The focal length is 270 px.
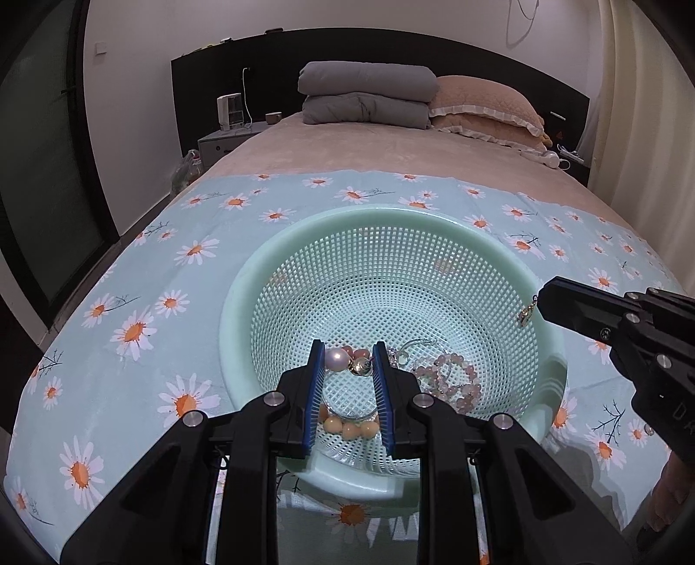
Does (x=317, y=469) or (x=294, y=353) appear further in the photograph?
(x=294, y=353)

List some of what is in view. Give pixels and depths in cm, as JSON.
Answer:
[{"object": "pearl bead", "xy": [338, 360], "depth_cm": 18.9}, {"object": "small gold charm", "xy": [526, 315], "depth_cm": 15.6}]

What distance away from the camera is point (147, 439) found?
0.129m

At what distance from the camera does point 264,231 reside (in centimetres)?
34.1

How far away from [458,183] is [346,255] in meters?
0.396

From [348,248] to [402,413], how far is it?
6.57 inches

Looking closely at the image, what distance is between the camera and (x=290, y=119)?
1114mm

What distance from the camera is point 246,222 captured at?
1.184 ft

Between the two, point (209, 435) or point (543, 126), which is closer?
point (209, 435)

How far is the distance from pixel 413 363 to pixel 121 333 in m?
0.283

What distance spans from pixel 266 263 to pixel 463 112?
4.457 feet

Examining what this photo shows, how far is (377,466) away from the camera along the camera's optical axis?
0.135 meters

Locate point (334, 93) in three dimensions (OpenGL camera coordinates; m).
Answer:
(-0.060, 0.868, -1.007)

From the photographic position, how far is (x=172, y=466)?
0.150 ft

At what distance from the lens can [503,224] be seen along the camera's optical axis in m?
0.372

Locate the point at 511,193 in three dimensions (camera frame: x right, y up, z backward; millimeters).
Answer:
(368, 200, -497)

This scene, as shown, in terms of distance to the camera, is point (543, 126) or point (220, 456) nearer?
point (220, 456)

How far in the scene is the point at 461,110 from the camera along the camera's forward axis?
1.034 meters
